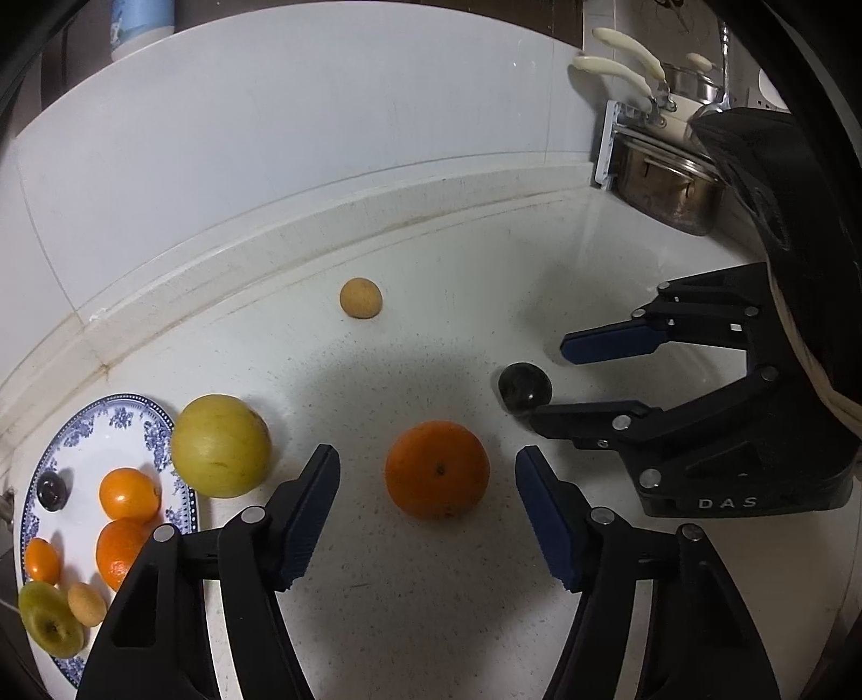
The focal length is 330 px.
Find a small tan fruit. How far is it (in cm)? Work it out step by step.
Pixel: (360, 298)
Edges: (339, 298), (382, 298)
Size in the image = 382 - 339 = 43 px
Actual size ≈ 2.9 cm
Depth = focal length × actual size / size in the image = 330 × 2.9 / 43 = 22.3 cm
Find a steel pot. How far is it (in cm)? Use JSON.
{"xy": [668, 183], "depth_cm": 32.8}
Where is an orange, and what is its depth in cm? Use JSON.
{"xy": [438, 470], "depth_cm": 11.4}
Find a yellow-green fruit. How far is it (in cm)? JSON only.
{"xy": [221, 453], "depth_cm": 11.3}
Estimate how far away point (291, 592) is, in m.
0.11
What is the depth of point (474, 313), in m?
0.22
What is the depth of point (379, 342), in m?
0.20
